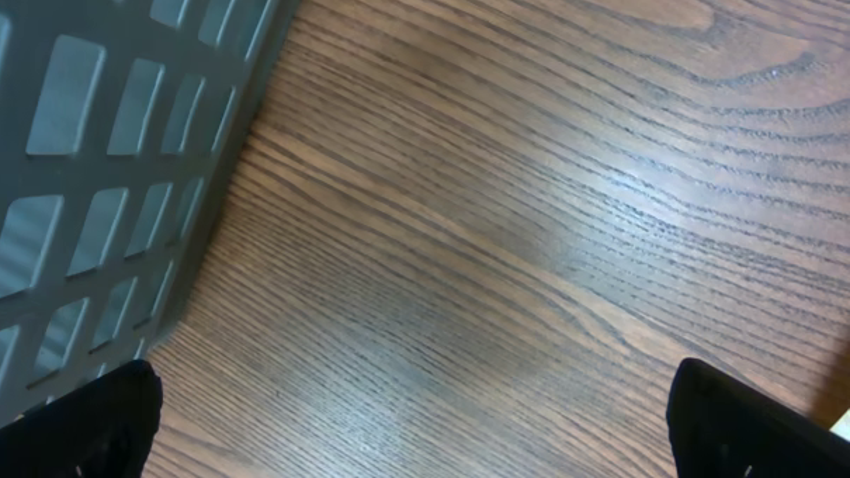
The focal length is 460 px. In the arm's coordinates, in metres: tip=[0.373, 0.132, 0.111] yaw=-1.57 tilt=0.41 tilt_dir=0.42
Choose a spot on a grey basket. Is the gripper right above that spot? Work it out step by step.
Grey basket: at (111, 62)
Spot straight below the gripper: (446, 277)
Gap right in the picture ≈ -0.083 m
Gap up in the picture ≈ 0.075 m
Picture right, in the arm's axes = (cos(yaw), sin(yaw)) = (cos(-1.57), sin(-1.57)) = (0.001, -1.000)
Picture up, in the arm's axes = (-sin(yaw), cos(yaw)) = (1.000, 0.001)
Move = gap right × picture right + gap up × picture up = -0.083 × (0.001, -1.000) + 0.075 × (1.000, 0.001) = (0.075, 0.083) m
Goal = tip + move = (0.373, 0.132) + (0.075, 0.083) = (0.448, 0.215) m
Length of the move = √(0.075² + 0.083²) = 0.112 m
Lined up (within 0.02 m)? 0.112 ≥ 0.02, so no
